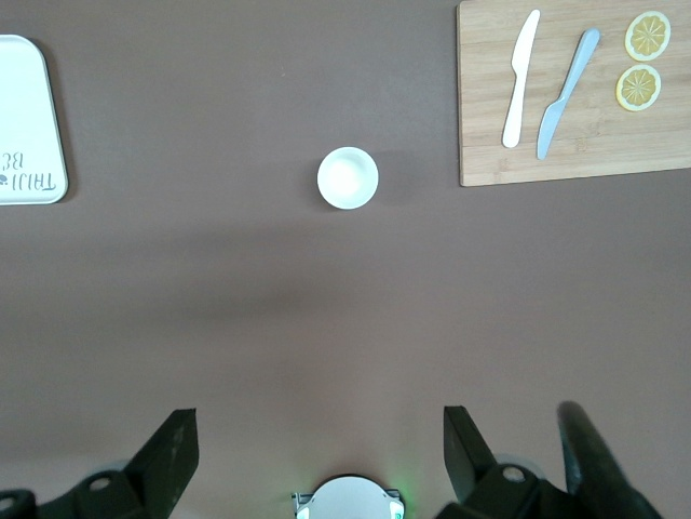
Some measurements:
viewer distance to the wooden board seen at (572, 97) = 0.571 metres.
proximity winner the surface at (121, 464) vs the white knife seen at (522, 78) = The white knife seen at (522, 78).
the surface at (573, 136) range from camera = 0.584 metres.
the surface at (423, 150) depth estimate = 0.595 metres.
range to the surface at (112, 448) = 0.707 metres.
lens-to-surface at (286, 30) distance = 0.557 metres.
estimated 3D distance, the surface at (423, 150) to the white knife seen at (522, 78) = 0.160 metres.
